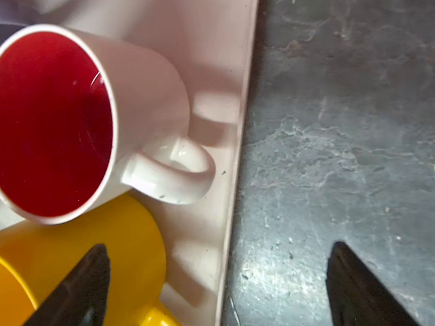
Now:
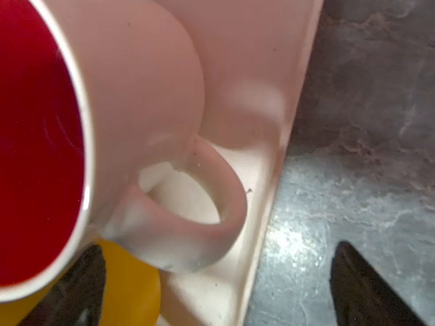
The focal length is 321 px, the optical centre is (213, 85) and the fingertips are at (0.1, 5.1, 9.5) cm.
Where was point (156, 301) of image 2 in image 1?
[162, 267]
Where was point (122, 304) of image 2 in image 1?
[131, 270]
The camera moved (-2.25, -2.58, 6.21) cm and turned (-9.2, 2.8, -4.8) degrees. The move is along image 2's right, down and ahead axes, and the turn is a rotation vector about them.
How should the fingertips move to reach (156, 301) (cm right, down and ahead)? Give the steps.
In image 1: (162, 267)
Lens distortion: small
Without the rotation = (162, 267) rotated by (9.2, -2.8, 4.8) degrees = (138, 200)
Disparity in y = 200 − 301 = -101 px
Pixels from centre = 200 − 85 = 115 px
Depth = (focal length × move down − pixels from centre × move ahead) / disparity = (321 × (-2.58) − 115 × 6.21) / (-101) = (-828.18 − 714.15) / (-101) = -1542.33 / (-101) = 15.3 cm
Right of the camera ≈ -2.7 cm
Down from the camera ≈ 9.7 cm
Offset = (right, down, depth) − fingertips = (-2.7, 9.7, 15.3) − (0.1, 5.1, 9.5) = (-2.8, 4.6, 5.8) cm
Would closing now pinch that exact spot? no
